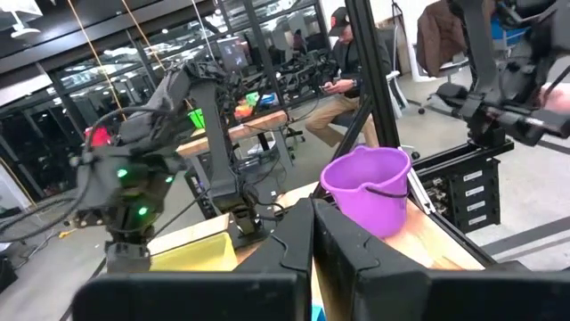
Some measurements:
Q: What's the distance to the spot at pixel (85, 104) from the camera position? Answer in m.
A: 4.42 m
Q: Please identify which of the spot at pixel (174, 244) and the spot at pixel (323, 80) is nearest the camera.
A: The spot at pixel (174, 244)
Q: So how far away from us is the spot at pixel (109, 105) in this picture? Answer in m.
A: 4.46 m
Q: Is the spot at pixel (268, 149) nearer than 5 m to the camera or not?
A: Yes
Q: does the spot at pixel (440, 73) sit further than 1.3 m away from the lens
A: Yes
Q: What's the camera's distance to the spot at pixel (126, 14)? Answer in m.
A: 4.12 m
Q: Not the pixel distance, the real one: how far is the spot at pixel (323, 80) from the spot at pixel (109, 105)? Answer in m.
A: 3.82 m
